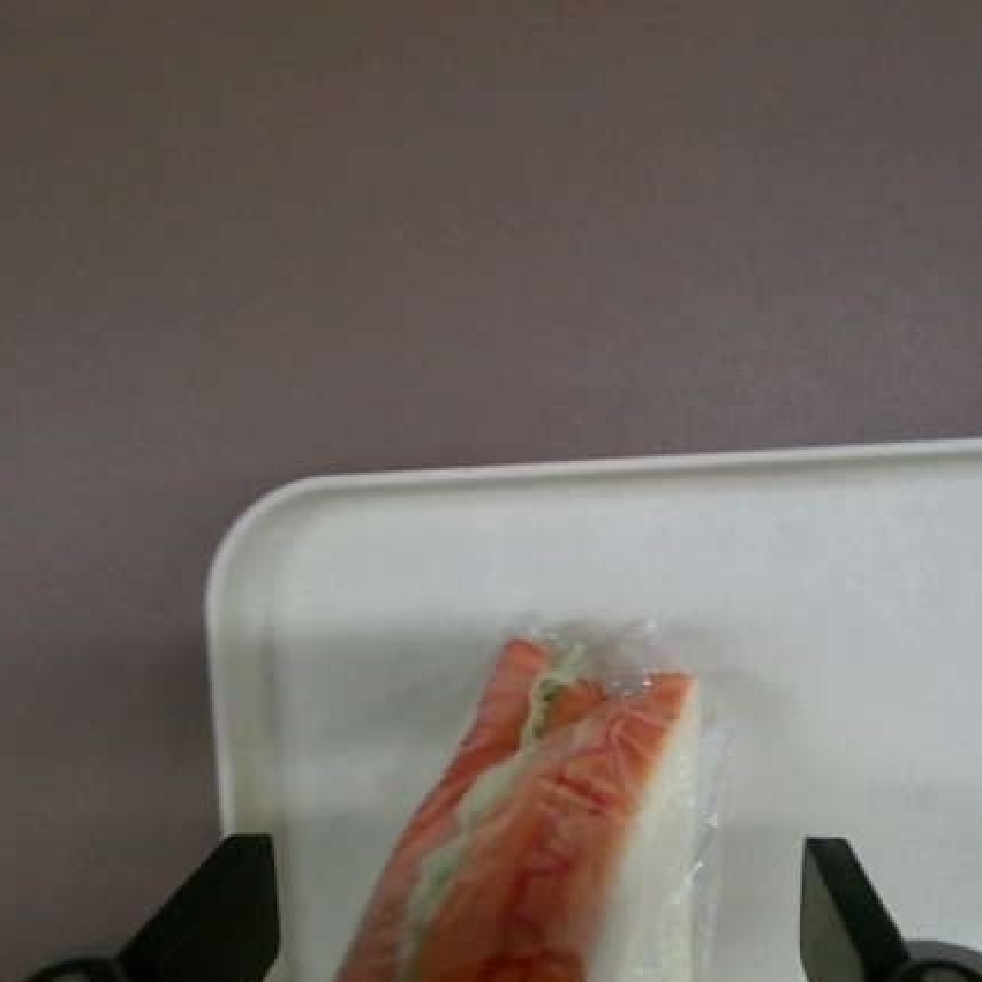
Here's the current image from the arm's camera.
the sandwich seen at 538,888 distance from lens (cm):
16
